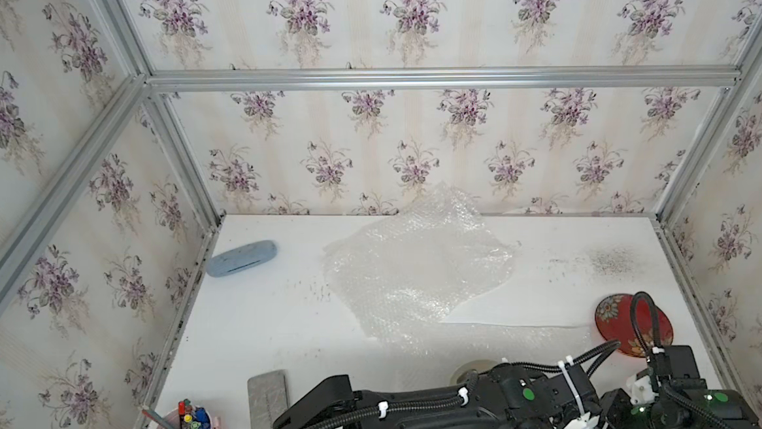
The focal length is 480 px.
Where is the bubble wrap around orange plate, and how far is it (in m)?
(438, 246), 1.145 m
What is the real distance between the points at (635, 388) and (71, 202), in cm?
93.3
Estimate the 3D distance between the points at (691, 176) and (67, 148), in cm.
128.1
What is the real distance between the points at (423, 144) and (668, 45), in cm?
53.9
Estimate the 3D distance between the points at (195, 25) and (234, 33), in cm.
6.8
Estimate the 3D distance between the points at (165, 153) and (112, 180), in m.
0.19
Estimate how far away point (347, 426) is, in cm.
48.7
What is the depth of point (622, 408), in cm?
73.7
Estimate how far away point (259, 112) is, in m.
1.04
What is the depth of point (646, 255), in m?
1.17
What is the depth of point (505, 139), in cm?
111.3
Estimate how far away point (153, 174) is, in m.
1.02
